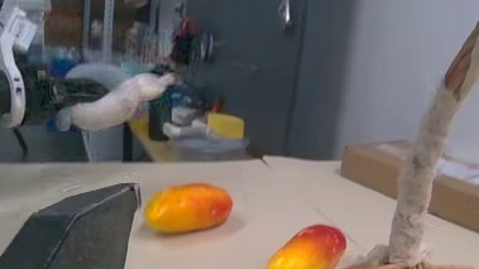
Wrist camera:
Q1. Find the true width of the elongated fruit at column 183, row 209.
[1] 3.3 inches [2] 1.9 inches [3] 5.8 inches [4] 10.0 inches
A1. [2] 1.9 inches

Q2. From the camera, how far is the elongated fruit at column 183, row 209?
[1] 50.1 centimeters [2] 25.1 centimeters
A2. [1] 50.1 centimeters

